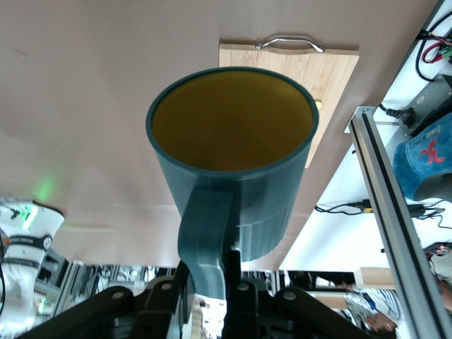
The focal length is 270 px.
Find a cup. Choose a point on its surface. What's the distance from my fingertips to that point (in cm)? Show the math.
Where the fingertips would meet: at (211, 276), depth ≈ 16.4 cm
Cup: at (231, 130), depth ≈ 19.7 cm
Ahead = object depth - fingertip depth = 19.7 - 16.4 = 3.3 cm
Right of the fingertips ≈ 1.3 cm
Down from the fingertips ≈ -9.3 cm
Straight-line distance = √(ahead² + right² + down²) = √(3.3² + 1.3² + (-9.3)²) = 10.0 cm
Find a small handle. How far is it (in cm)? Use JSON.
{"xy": [261, 45], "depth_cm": 45.6}
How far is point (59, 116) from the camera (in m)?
0.619
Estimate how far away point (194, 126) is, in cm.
18.5
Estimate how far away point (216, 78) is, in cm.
17.4
